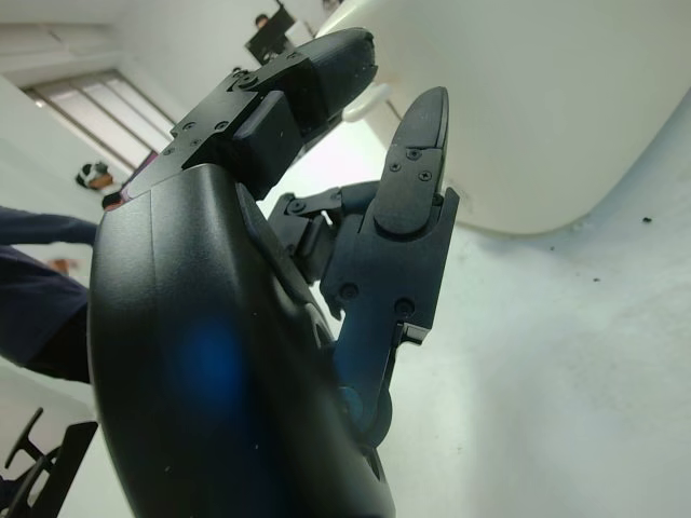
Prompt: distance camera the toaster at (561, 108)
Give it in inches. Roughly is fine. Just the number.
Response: 6

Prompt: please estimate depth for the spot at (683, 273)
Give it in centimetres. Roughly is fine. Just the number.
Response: 14

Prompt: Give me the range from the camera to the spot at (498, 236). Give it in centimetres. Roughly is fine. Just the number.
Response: 22

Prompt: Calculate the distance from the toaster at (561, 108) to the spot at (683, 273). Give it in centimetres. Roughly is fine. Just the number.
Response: 9

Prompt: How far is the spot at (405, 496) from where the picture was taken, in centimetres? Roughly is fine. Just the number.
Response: 16

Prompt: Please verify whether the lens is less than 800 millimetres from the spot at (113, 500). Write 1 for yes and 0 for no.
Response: 1

